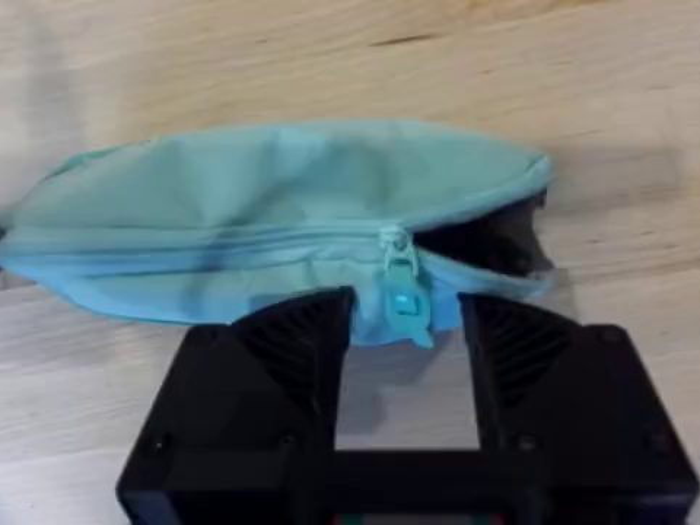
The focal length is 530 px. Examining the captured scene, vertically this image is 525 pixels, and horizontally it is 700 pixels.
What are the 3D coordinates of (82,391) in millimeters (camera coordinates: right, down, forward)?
(-140, 68, 297)

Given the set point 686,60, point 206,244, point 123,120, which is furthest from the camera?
point 123,120

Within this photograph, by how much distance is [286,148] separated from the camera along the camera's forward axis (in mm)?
217

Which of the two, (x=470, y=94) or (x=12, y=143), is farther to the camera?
(x=12, y=143)

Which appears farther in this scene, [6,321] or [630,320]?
[6,321]

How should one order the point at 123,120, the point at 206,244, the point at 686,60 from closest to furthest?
the point at 206,244 < the point at 686,60 < the point at 123,120

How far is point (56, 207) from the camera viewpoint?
0.20 metres

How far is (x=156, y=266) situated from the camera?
21.7 cm

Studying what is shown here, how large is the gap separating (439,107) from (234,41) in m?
0.11

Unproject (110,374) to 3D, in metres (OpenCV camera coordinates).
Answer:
(-0.125, 0.059, 0.294)

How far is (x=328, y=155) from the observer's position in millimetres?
215

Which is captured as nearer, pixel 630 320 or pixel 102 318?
pixel 630 320

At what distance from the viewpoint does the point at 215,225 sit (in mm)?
216

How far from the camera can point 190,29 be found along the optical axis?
0.914ft

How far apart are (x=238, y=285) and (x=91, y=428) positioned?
0.480ft

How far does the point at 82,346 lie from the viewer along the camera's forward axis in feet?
0.97

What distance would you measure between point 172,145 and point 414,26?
0.432ft

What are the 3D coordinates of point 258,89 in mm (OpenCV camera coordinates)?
(-46, -88, 276)

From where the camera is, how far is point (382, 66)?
10.49 inches

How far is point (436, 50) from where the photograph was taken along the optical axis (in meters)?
0.26

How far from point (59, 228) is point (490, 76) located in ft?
0.65

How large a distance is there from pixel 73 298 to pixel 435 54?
19.6cm

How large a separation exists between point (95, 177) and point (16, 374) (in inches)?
5.66
